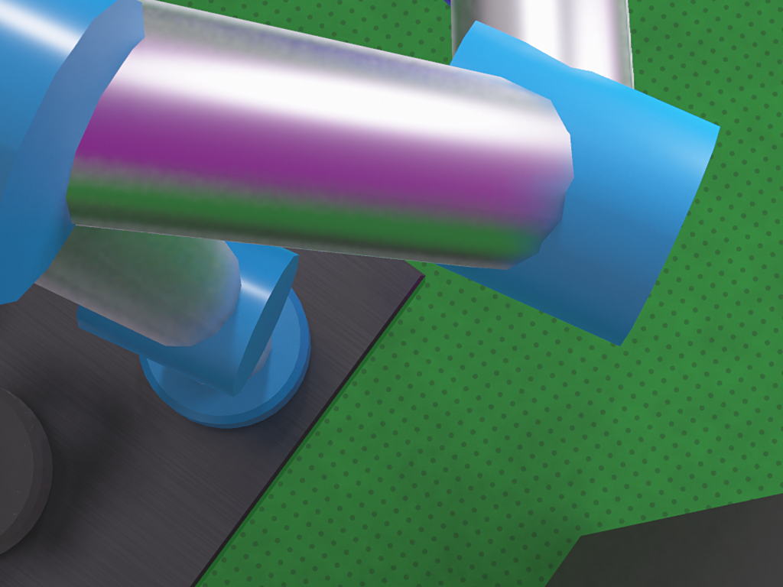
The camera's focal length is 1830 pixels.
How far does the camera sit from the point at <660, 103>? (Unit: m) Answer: Around 0.498 m
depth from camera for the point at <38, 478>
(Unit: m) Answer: Around 0.933 m
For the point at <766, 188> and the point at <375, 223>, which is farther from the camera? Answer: The point at <766, 188>
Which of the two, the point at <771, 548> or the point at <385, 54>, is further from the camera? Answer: The point at <771, 548>
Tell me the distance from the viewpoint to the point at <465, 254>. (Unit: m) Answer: Around 0.472 m
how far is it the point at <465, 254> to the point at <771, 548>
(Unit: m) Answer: Around 0.427 m
